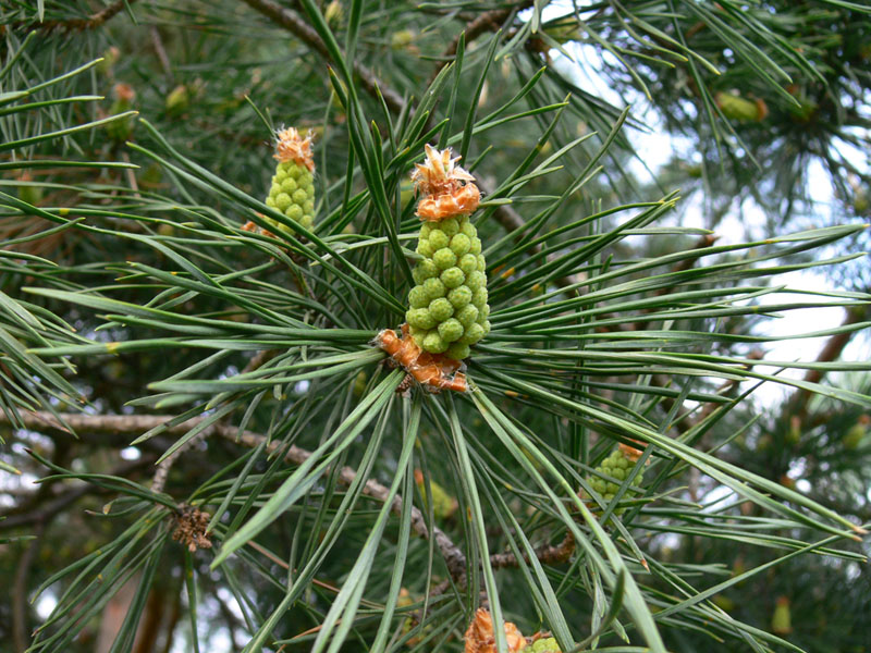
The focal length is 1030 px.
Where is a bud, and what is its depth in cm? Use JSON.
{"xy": [293, 180], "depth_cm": 20.4}
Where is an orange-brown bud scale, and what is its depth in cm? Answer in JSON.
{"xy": [422, 361], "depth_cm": 17.2}
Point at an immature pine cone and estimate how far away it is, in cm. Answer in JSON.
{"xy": [446, 260], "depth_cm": 16.3}
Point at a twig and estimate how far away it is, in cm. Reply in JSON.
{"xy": [540, 554], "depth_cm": 21.2}
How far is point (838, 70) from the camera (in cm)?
31.3
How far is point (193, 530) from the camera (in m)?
0.198
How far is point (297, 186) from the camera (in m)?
0.205
